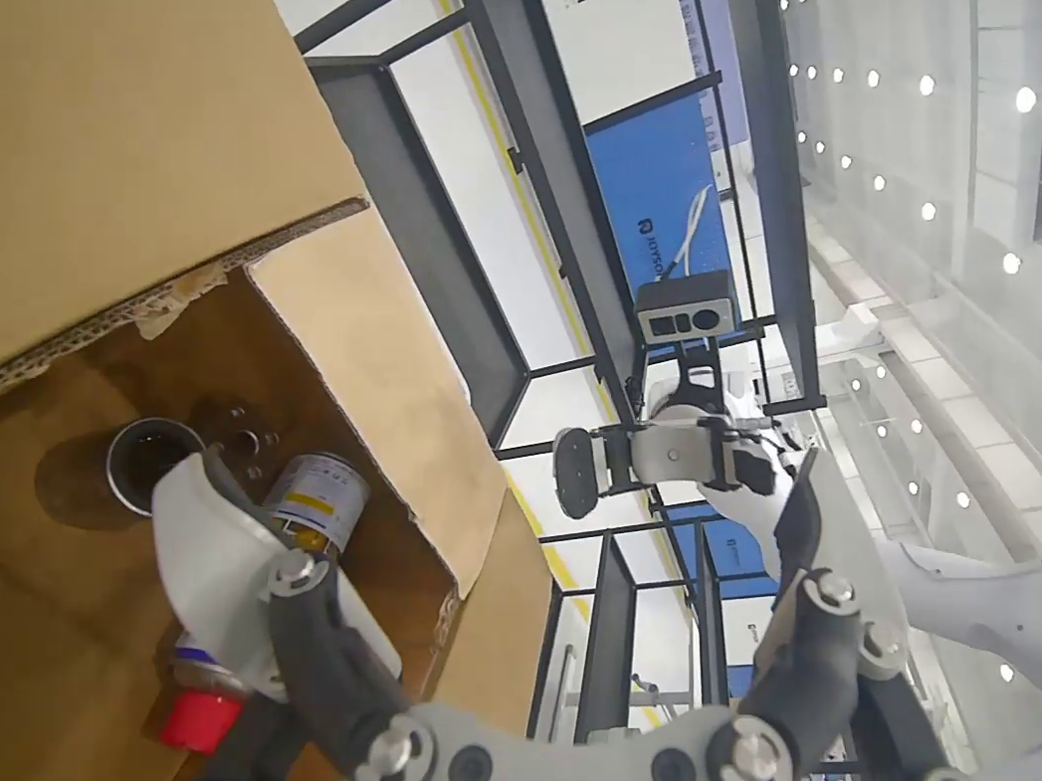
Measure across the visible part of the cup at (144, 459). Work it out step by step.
True size ~ 4.5 cm
Edge pixels: (115, 497), (176, 421)
Apparent size = sqrt((176 - 115)**2 + (497 - 421)**2) = 97 px
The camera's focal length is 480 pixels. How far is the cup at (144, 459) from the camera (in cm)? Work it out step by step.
Distance from the camera = focal length * true size / apparent size = 480 * 4.5 / 97 = 22.3 cm
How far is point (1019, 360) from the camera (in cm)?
454.6
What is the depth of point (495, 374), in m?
1.18
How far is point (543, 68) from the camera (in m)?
0.81
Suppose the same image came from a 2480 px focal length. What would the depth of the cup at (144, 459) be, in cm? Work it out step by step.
Distance from the camera = focal length * true size / apparent size = 2480 * 4.5 / 97 = 115.1 cm
